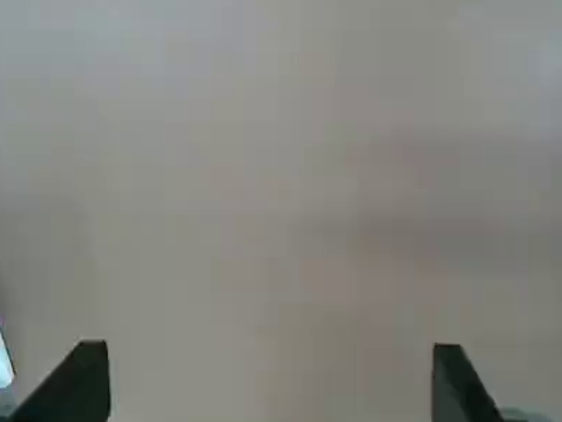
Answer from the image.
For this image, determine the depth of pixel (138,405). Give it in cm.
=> Approximately 69.9 cm.
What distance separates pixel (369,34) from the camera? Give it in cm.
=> Approximately 58.0 cm.
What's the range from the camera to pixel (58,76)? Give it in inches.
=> Approximately 23.7 in.
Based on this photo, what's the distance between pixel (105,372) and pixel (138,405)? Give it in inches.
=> Approximately 23.8 in.
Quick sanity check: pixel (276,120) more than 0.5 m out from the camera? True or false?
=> True.
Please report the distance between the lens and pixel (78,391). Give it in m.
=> Approximately 0.127 m.
